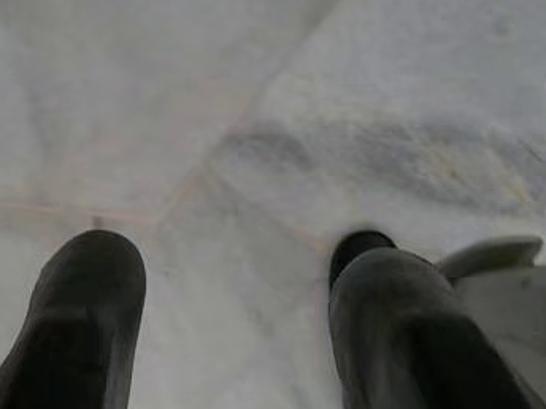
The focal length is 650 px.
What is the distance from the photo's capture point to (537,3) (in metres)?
0.64

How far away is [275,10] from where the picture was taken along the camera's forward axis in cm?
63.9

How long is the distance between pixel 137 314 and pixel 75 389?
3.4 cm

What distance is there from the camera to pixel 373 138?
2.083ft

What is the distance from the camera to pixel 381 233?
0.63m

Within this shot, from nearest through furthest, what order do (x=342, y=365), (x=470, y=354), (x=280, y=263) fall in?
(x=470, y=354)
(x=342, y=365)
(x=280, y=263)

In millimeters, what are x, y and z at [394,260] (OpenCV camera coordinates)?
(17, 8, 97)

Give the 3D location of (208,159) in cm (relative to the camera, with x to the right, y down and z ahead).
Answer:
(-6.3, -4.5, 63.7)

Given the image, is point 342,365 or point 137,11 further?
point 137,11

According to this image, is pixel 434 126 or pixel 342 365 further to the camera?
pixel 434 126

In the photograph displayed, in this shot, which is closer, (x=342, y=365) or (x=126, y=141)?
(x=342, y=365)

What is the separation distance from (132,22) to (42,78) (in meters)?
0.11

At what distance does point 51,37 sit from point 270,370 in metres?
0.40

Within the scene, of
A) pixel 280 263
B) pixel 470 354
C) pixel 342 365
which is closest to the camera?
pixel 470 354

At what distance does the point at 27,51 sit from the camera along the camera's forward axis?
2.122 ft

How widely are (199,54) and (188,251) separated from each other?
0.631 feet

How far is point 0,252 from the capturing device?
0.64m

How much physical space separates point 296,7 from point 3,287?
0.41 metres

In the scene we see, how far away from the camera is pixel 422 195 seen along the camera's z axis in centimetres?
63.4

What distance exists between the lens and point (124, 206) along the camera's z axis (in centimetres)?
63.9

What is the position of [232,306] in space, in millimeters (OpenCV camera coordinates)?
(-40, 100, 634)

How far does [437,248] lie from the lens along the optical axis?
0.63m

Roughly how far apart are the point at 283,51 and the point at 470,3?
175 millimetres
